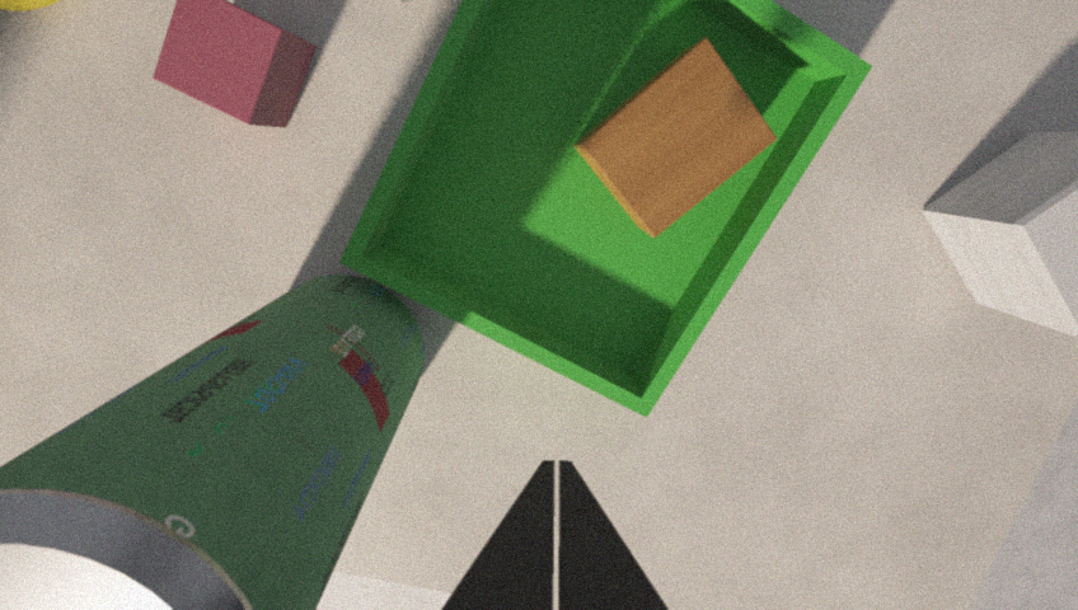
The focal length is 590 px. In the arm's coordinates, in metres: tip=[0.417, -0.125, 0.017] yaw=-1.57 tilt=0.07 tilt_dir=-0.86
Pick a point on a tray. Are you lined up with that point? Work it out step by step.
Tray: pixel (540, 214)
Spot straight below the gripper: (545, 359)
Gap right in the image ≈ -0.001 m
Gap up in the image ≈ 0.043 m
Image right, in the arm's axes = (cos(yaw), sin(yaw)) = (cos(-1.57), sin(-1.57)) = (0.001, -1.000)
Image up, in the arm's axes = (-sin(yaw), cos(yaw)) = (1.000, 0.001)
Move = gap right × image right + gap up × image up = -0.001 × (0.001, -1.000) + 0.043 × (1.000, 0.001) = (0.043, 0.001) m
Target = tip + move = (0.417, -0.125) + (0.043, 0.001) = (0.460, -0.124) m
Distance to move = √(0.043² + 0.001²) = 0.043 m
Lined up (within 0.02 m)? 0.043 ≥ 0.02, so no
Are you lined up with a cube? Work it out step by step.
Cube: pixel (1018, 230)
Spot straight below the gripper: (545, 359)
Gap right in the image ≈ 0.126 m
Gap up in the image ≈ 0.042 m
Image right, in the arm's axes = (cos(yaw), sin(yaw)) = (cos(-1.57), sin(-1.57)) = (0.001, -1.000)
Image up, in the arm's axes = (-sin(yaw), cos(yaw)) = (1.000, 0.001)
Move = gap right × image right + gap up × image up = 0.126 × (0.001, -1.000) + 0.042 × (1.000, 0.001) = (0.042, -0.126) m
Target = tip + move = (0.417, -0.125) + (0.042, -0.126) = (0.459, -0.251) m
Distance to move = √(0.042² + (-0.126)²) = 0.133 m
Lined up (within 0.02 m)? 0.133 ≥ 0.02, so no
